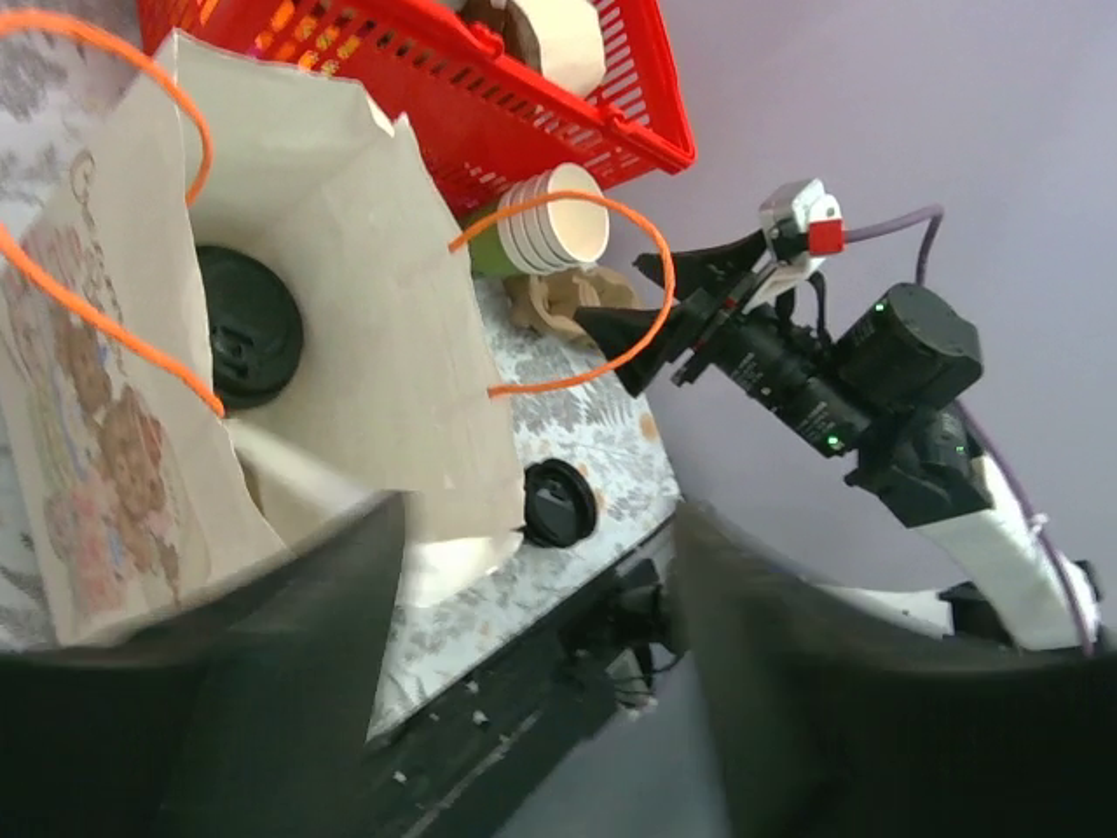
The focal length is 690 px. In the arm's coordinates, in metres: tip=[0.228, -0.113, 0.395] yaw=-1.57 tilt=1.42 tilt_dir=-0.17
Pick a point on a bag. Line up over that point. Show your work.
Bag: at (145, 515)
Going straight down, the gripper lands at: (38, 660)
Error right in the picture ≈ -0.011 m (measured in the arm's xy plane; from this camera angle, the point appears right of the landing spot)
Error up in the picture ≈ 0.046 m
Picture right, in the arm's axes = (cos(yaw), sin(yaw)) = (cos(-1.57), sin(-1.57)) = (0.001, -1.000)
Picture up, in the arm's axes = (-sin(yaw), cos(yaw)) = (1.000, 0.001)
Move = error right * picture right + error up * picture up = -0.011 * (0.001, -1.000) + 0.046 * (1.000, 0.001) = (0.046, 0.011) m
Target = tip + move = (0.228, -0.113) + (0.046, 0.011) = (0.274, -0.102) m
Distance to move = sqrt(0.046^2 + 0.011^2) = 0.047 m
Lined up before moving (within 0.02 m)? 0.047 >= 0.02, so no
